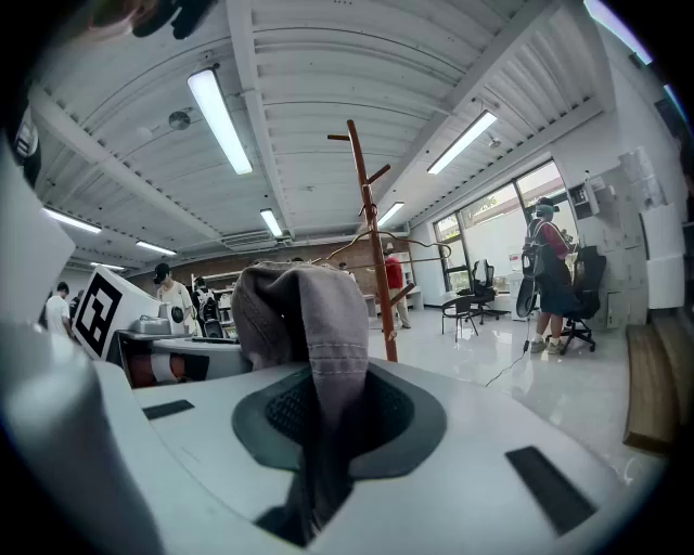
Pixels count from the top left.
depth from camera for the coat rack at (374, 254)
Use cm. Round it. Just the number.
48
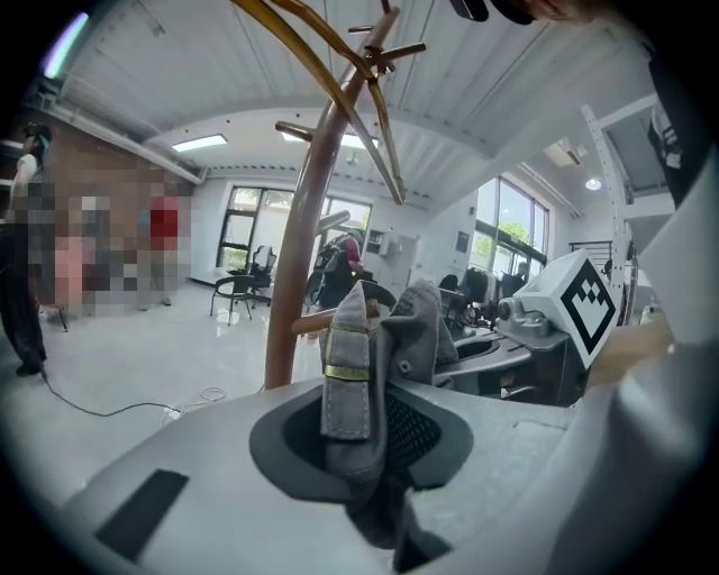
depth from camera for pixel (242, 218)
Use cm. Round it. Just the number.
345
